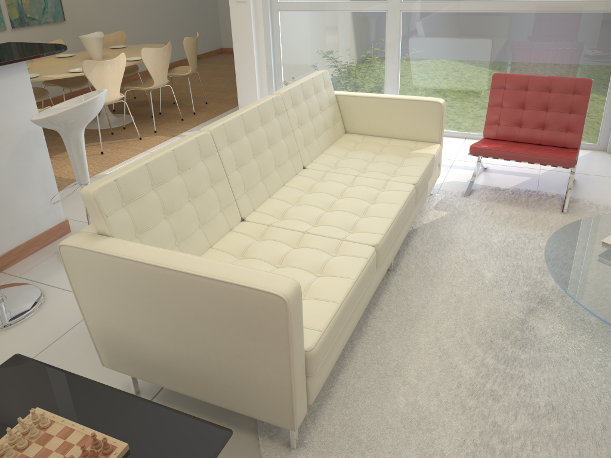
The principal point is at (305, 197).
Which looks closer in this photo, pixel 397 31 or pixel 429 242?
pixel 429 242

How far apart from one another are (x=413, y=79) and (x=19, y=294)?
3881mm

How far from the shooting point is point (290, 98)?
3344 mm

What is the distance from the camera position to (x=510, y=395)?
7.13 feet

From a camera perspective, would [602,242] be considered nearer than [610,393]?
No

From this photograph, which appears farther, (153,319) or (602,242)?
(602,242)

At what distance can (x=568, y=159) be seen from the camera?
350 cm

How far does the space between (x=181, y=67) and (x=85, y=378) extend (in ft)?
17.9

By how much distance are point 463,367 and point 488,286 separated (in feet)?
2.23

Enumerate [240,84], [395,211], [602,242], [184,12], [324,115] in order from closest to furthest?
1. [602,242]
2. [395,211]
3. [324,115]
4. [240,84]
5. [184,12]

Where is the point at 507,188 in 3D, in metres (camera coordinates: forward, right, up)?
(4.09, 1.56, 0.07)

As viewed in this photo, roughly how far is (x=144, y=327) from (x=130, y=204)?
1.59ft

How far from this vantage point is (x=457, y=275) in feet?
9.81

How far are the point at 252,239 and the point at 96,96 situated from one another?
1.27 metres

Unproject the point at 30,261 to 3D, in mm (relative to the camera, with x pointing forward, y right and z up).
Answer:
(3328, -1731, -401)

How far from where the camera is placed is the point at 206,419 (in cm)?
213

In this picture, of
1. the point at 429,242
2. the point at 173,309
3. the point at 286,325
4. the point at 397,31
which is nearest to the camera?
the point at 286,325

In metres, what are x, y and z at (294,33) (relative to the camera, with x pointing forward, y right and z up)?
(5.52, -0.12, 1.71)

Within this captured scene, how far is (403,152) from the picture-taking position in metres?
3.63

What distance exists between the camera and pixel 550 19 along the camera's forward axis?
4.52 m

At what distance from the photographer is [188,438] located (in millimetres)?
1536

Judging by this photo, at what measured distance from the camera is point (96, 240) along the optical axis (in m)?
1.97

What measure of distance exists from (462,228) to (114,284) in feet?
7.68
